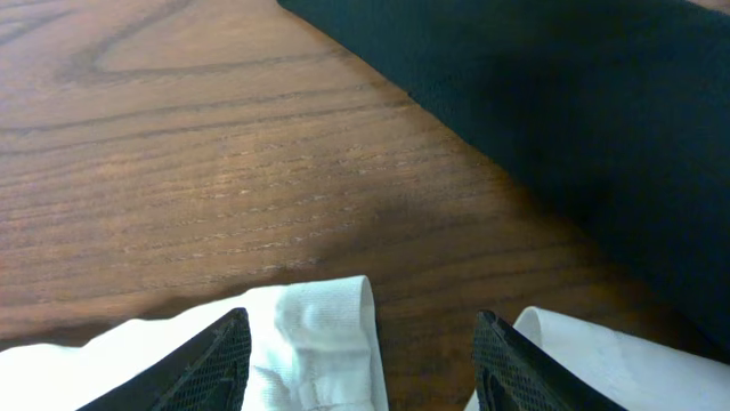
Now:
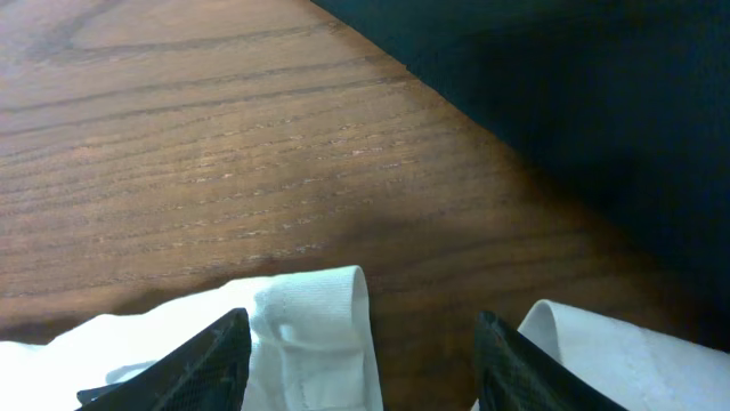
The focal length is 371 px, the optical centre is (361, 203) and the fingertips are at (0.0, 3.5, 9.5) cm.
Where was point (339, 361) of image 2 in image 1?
[348, 361]
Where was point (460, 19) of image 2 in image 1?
[456, 52]
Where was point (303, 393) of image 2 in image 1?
[315, 390]
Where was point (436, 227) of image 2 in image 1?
[435, 240]
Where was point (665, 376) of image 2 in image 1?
[634, 372]
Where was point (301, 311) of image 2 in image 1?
[314, 317]
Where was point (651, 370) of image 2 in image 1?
[622, 367]
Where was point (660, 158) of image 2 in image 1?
[633, 180]
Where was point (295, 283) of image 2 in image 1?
[309, 291]
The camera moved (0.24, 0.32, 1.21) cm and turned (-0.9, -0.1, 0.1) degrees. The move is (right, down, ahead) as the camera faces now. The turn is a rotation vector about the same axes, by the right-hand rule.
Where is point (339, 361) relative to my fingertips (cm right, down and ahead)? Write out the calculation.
Match in image 1: (348, 361)
Lens distortion: small
With the camera's turn undone = (348, 361) rotated by (0.9, 0.1, -0.1) degrees = (349, 354)
Parallax in x = 349 - 339 = 10 px
Pixels from centre = 349 - 361 = -12 px
Depth = (focal length * move right - pixels from centre * move ahead) / parallax = (371 * 0.24 - (-12) * 1.21) / 10 = (89.04 - (-14.52)) / 10 = 103.56 / 10 = 10.4 cm
Right of the camera = (x - centre x) * depth / focal length = (339 - 361) * 10.4 / 371 = -0.6 cm
Down from the camera = (y - centre y) * depth / focal length = (361 - 203) * 10.4 / 371 = 4.4 cm
Offset = (right, down, depth) - fingertips = (-0.6, 4.4, 10.4) - (0.0, 3.5, 9.5) = (-0.6, 0.9, 0.9) cm
Between the fingers? maybe
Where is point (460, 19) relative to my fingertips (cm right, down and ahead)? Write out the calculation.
Match in image 1: (456, 52)
Lens distortion: small
With the camera's turn undone = (456, 52) rotated by (0.9, 0.1, -0.1) degrees = (457, 45)
Parallax in y = 45 - 19 = 26 px
Pixels from centre = 45 - 203 = -158 px
Depth = (focal length * move down - pixels from centre * move ahead) / parallax = (371 * 0.32 - (-158) * 1.21) / 26 = (118.72 - (-191.18)) / 26 = 309.9 / 26 = 11.9 cm
Right of the camera = (x - centre x) * depth / focal length = (460 - 361) * 11.9 / 371 = 3.2 cm
Down from the camera = (y - centre y) * depth / focal length = (19 - 203) * 11.9 / 371 = -5.9 cm
Offset = (right, down, depth) - fingertips = (3.2, -5.9, 11.9) - (0.0, 3.5, 9.5) = (3.2, -9.4, 2.4) cm
Between the fingers? no
